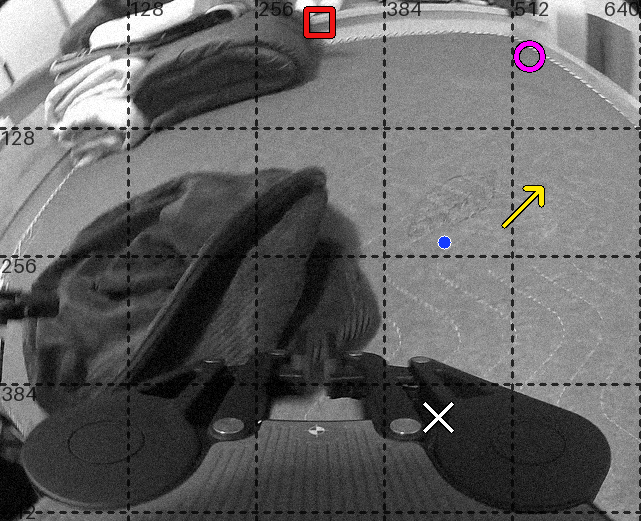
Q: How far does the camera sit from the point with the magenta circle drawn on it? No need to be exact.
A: 23 inches.
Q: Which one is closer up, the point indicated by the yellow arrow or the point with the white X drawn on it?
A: The point with the white X drawn on it.
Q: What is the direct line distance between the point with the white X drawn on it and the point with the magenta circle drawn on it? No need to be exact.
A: 43 inches.
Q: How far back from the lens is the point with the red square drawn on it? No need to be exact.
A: 37 inches.
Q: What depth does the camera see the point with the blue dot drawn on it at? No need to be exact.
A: 11 inches.
